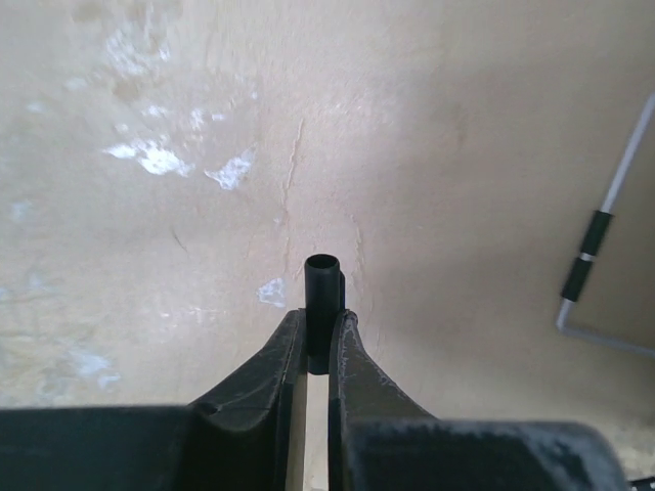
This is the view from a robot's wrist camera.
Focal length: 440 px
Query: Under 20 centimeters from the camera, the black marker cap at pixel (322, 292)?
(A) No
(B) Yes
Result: B
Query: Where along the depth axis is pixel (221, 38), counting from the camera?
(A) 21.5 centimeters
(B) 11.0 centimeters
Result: A
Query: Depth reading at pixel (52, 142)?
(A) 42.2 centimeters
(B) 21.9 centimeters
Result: B
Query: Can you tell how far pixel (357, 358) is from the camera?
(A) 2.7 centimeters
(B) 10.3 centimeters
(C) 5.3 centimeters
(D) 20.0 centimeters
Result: B
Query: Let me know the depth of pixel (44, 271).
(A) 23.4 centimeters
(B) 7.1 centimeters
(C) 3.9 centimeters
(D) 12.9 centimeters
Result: A
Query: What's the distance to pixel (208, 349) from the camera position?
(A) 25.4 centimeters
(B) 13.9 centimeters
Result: A
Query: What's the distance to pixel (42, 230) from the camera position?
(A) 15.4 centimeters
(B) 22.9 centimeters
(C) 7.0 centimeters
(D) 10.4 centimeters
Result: B
